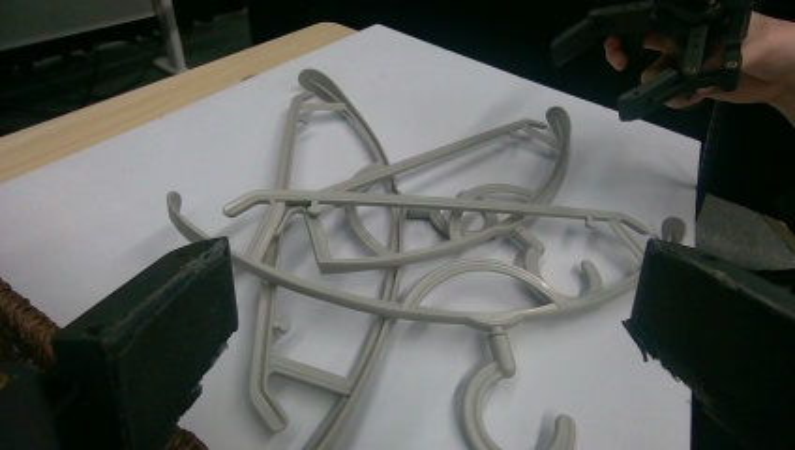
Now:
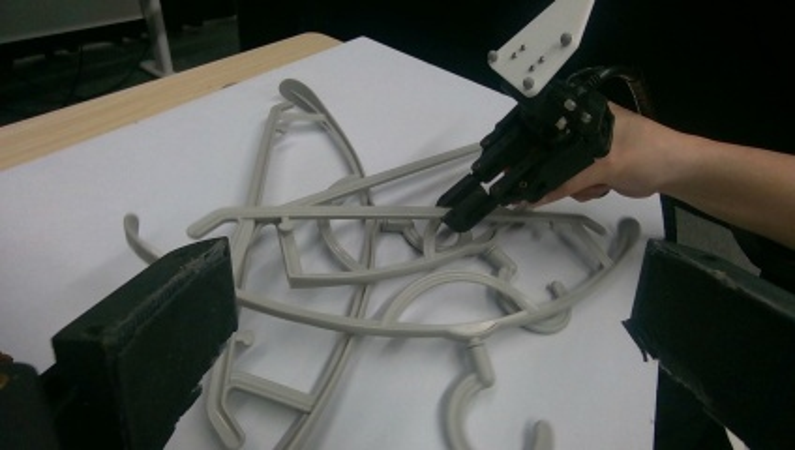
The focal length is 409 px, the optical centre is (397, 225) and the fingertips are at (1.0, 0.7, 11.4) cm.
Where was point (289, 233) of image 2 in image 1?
[317, 217]
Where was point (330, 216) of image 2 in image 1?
[357, 202]
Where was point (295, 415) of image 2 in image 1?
[334, 398]
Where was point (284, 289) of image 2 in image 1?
[316, 273]
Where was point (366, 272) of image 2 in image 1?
[393, 256]
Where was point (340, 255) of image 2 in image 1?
[366, 240]
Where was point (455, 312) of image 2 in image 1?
[479, 301]
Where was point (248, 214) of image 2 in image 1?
[279, 196]
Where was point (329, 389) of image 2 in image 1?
[366, 373]
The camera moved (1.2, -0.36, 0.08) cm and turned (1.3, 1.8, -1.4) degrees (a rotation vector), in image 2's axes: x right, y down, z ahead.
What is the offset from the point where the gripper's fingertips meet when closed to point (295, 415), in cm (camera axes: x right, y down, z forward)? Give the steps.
Match in image 1: (334, 398)
Lens distortion: small
With the camera's turn undone = (334, 398) rotated by (-1.3, -1.8, 1.4) degrees = (316, 408)
Parallax in x = 316 − 295 = 21 px
Pixels from centre = 316 − 397 = -81 px
Depth = (focal length × move right − pixels from centre × move ahead) / parallax = (409 × 1.2 − (-81) × 0.08) / 21 = (490.8 − (-6.48)) / 21 = 497.28 / 21 = 23.7 cm
Right of the camera = (x − centre x) × depth / focal length = (295 − 397) × 23.7 / 409 = -5.9 cm
Down from the camera = (y − centre y) × depth / focal length = (415 − 225) × 23.7 / 409 = 11.0 cm
From the fingertips = (right, down, depth) − fingertips = (-5.9, 11.0, 23.7) − (1.0, 0.7, 11.4) = (-6.9, 10.3, 12.3) cm
If I closed now, would that point be between the fingertips? no
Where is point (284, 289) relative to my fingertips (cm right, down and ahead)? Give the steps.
Match in image 1: (316, 273)
Lens distortion: small
With the camera's turn undone = (316, 273) rotated by (-1.3, -1.8, 1.4) degrees = (301, 281)
Parallax in x = 301 − 284 = 17 px
Pixels from centre = 301 − 397 = -96 px
Depth = (focal length × move right − pixels from centre × move ahead) / parallax = (409 × 1.2 − (-96) × 0.08) / 17 = (490.8 − (-7.68)) / 17 = 498.48 / 17 = 29.3 cm
Right of the camera = (x − centre x) × depth / focal length = (284 − 397) × 29.3 / 409 = -8.1 cm
Down from the camera = (y − centre y) × depth / focal length = (289 − 225) × 29.3 / 409 = 4.6 cm
From the fingertips = (right, down, depth) − fingertips = (-8.1, 4.6, 29.3) − (1.0, 0.7, 11.4) = (-9.1, 3.9, 17.9) cm
If I closed now, would that point be between the fingertips? no
